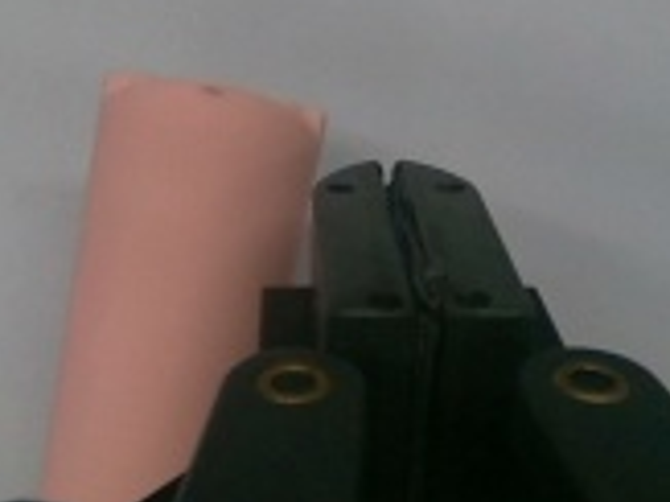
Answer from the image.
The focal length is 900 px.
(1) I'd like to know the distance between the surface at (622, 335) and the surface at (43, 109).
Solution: 10.2 cm
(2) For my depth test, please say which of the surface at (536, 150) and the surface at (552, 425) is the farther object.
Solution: The surface at (536, 150)
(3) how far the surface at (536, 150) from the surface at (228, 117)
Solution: 7.4 cm
